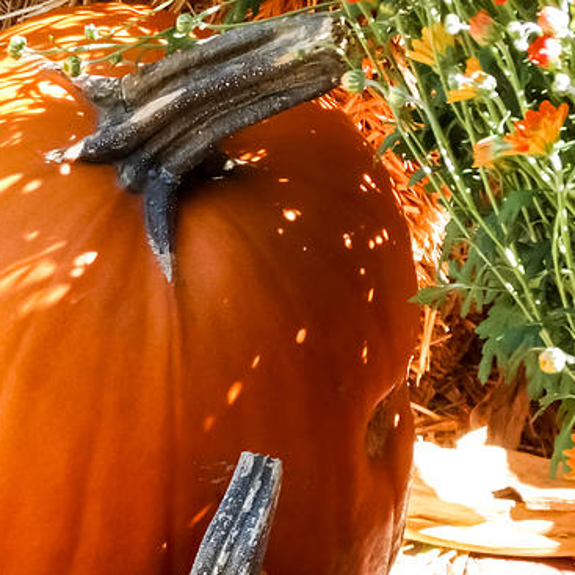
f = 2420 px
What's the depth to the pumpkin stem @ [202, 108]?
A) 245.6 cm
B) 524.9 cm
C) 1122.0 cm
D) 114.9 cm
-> D)
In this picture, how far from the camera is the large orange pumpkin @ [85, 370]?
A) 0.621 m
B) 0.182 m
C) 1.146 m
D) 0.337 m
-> C)
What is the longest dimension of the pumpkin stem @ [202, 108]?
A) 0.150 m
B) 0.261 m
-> A)
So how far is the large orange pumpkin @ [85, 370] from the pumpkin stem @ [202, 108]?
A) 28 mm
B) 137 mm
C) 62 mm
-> B)
